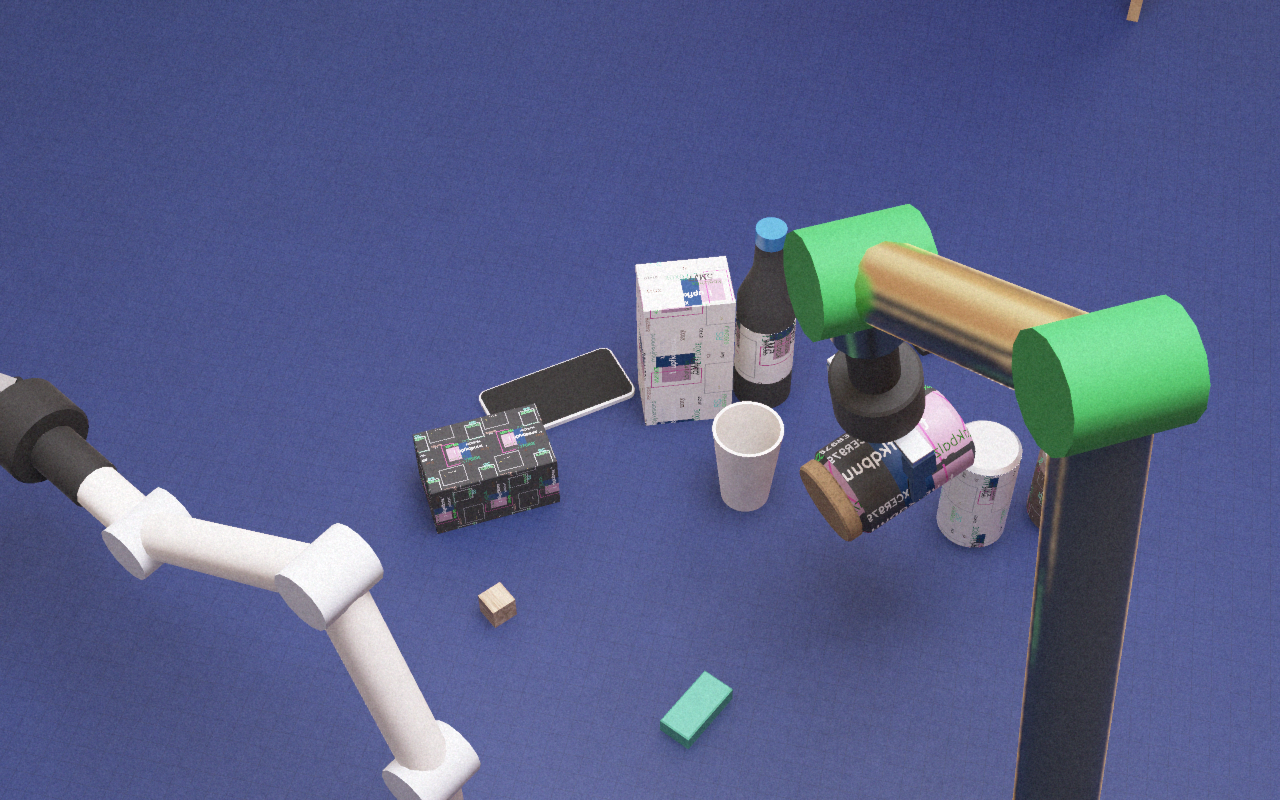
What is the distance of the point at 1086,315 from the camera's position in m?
1.04

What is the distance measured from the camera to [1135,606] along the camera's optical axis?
166.2 centimetres

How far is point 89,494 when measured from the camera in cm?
145.2

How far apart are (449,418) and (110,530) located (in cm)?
47.0

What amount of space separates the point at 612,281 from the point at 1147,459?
0.95 m

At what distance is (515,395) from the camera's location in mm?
1830

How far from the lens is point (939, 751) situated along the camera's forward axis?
1.57 metres

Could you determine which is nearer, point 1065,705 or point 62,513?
point 1065,705

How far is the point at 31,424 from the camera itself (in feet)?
4.82

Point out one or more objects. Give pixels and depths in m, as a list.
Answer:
- can (981, 488): 1.631 m
- jar (877, 474): 1.462 m

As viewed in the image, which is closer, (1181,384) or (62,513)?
(1181,384)

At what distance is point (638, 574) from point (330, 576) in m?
0.52

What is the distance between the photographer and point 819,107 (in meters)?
2.13

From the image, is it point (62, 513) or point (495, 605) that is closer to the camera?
point (495, 605)

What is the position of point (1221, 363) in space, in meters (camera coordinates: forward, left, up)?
(1.857, -0.612, 0.038)

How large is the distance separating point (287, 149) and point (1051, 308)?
124.3 centimetres

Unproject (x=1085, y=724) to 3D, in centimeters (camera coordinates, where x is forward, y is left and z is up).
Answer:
(120.3, -30.4, -22.1)

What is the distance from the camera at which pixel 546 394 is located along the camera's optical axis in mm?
1830
